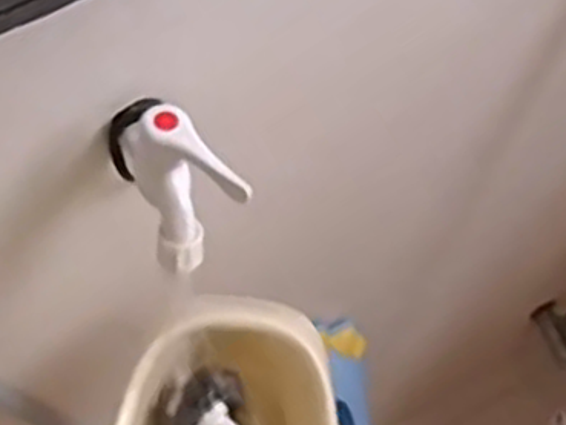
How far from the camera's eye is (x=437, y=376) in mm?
1442

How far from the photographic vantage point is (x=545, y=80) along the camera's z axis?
942 mm

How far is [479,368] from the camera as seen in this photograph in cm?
143.6

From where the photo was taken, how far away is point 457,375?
1.44 meters

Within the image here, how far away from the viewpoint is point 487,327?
4.536 feet

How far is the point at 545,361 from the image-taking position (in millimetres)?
1411

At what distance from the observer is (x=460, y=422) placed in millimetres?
1450

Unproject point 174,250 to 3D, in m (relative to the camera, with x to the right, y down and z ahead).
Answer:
(-0.060, 0.021, 0.587)

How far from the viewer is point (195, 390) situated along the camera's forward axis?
2.404 feet

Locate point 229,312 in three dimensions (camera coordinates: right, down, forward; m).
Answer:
(-0.034, 0.064, 0.693)

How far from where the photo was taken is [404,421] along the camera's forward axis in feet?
4.77
